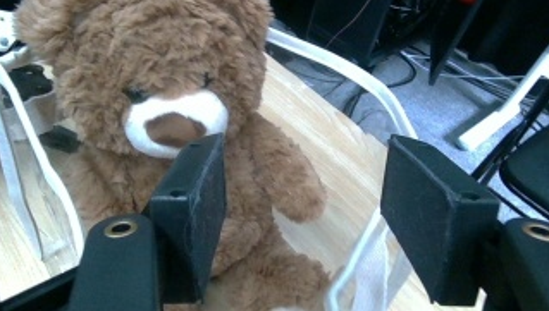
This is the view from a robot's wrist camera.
Which of the white handle at (369, 277) and the surface at (308, 45) is at the front, depth-wise?
Answer: the white handle at (369, 277)
Which sits further from the lens, the surface at (451, 26) or the surface at (322, 256)?
Answer: the surface at (451, 26)
What's the additional depth of the surface at (228, 115) compared with the surface at (147, 246)? Round it. Say it as you would aloud.
Answer: seventeen centimetres
How far is the surface at (405, 91) from where the picture was taken? Round it. Say it as you would aloud.
Answer: one hundred seventy-three centimetres
How much is the distance from the surface at (308, 45) to the surface at (479, 258)? Round it. Say it as you would aloud.
Answer: twenty-three centimetres
How far would I have to move to get from the white handle at (369, 277) to the surface at (322, 256) in a straight line? Round it. Say it as you would aloud.
Answer: nineteen centimetres
How far is the surface at (479, 258) from me, looking through this camera? Round it. Say it as you would aloud.
Answer: seven centimetres
